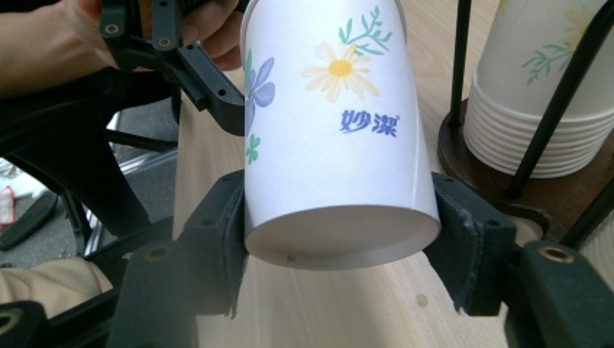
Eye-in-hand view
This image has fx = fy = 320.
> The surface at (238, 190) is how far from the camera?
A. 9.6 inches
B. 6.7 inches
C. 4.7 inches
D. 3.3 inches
D
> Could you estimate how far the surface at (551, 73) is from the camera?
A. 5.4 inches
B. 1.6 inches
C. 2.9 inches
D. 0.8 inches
A
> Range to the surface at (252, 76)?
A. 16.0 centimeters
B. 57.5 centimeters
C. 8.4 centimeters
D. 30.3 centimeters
C
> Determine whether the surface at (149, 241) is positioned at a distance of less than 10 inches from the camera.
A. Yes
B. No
B
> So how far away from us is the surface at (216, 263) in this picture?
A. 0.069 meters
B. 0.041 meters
A
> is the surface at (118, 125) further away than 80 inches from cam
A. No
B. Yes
A
